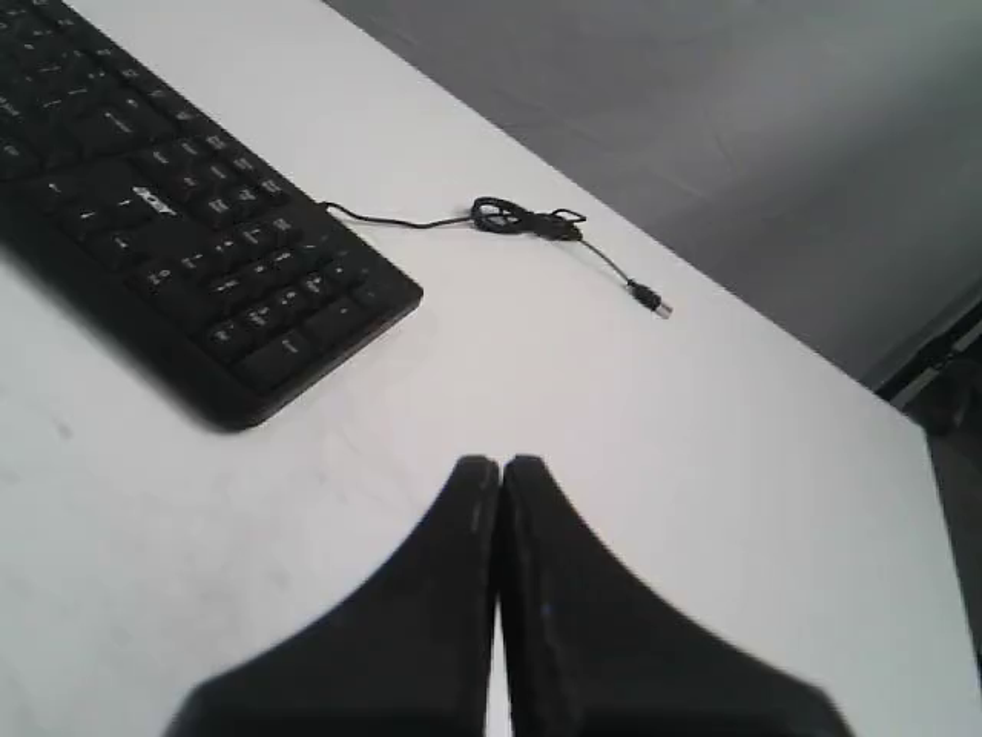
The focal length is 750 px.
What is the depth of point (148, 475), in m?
0.274
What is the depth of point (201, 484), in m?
0.282
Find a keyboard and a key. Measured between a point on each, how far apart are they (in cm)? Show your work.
Keyboard: at (172, 237), depth ≈ 34.1 cm
Key: at (264, 369), depth ≈ 31.6 cm
Difference in the image plane ≈ 7.5 cm
Depth difference = 34.1 − 31.6 = 2.5 cm
Distance = √(difference in the image plane² + depth difference²) = √(7.5² + 2.5²) = 7.9 cm
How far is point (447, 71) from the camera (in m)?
1.126
